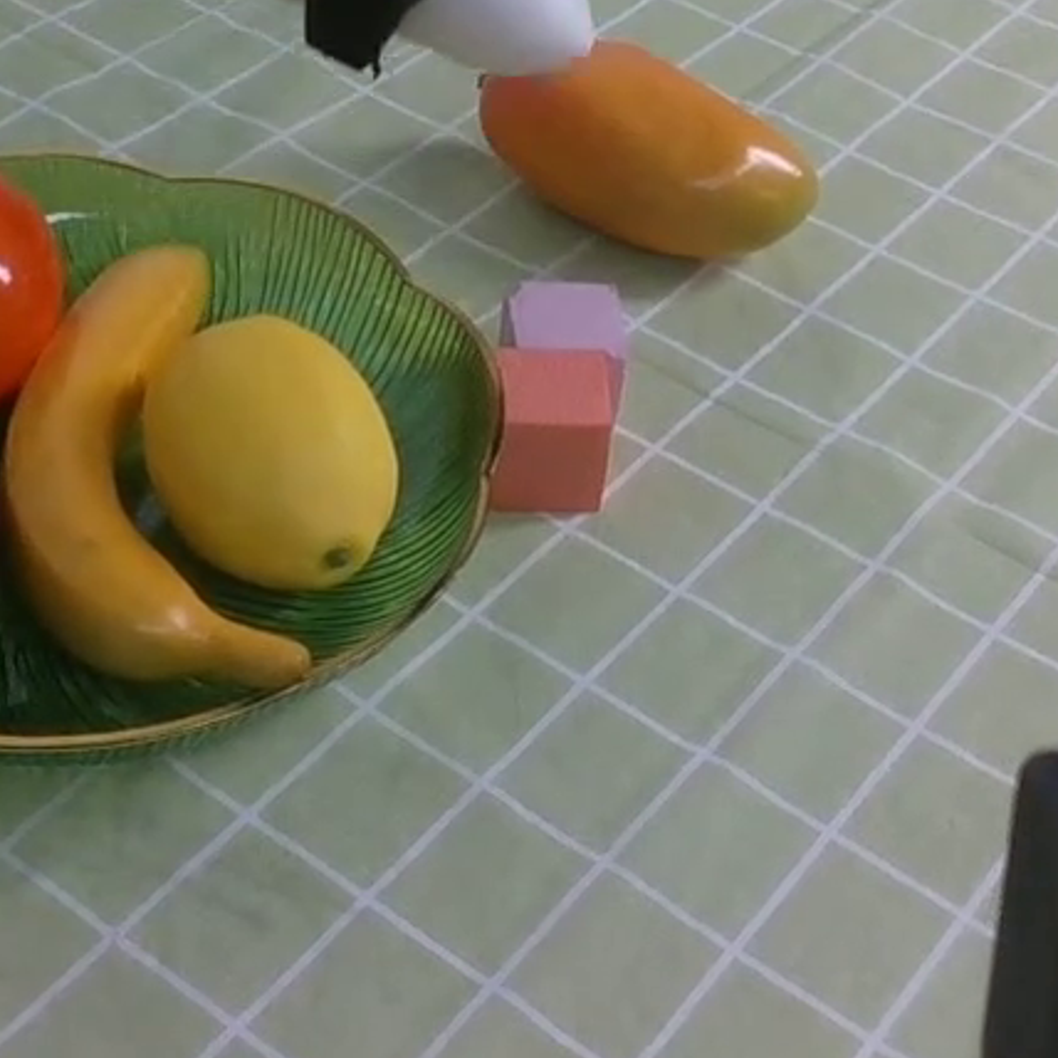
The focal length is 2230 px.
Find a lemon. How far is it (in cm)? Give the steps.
Pixel: (265, 433)
Edges: (204, 329), (339, 582)
Apparent size = √((339 - 204)² + (582 - 329)²) = 287 px
Real size ≈ 7.9 cm
Distance from the camera = focal length × real size / apparent size = 2230 × 7.9 / 287 = 61.4 cm
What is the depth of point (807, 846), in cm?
58.8
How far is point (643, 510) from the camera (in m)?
0.681
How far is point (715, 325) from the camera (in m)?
0.753
